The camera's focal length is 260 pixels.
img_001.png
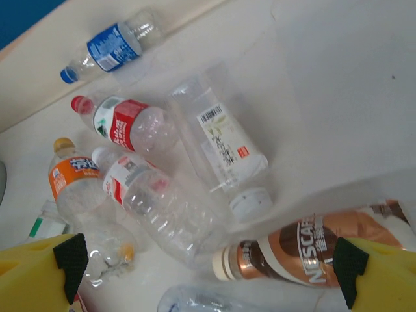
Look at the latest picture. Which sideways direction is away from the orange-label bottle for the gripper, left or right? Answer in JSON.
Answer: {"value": "right"}
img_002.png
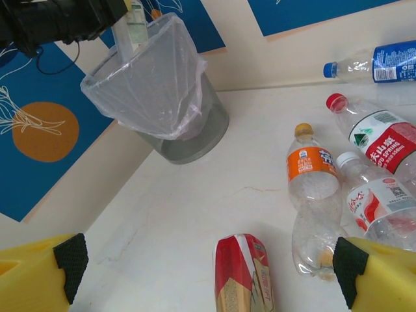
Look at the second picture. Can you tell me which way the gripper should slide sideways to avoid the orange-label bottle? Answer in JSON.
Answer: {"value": "left"}
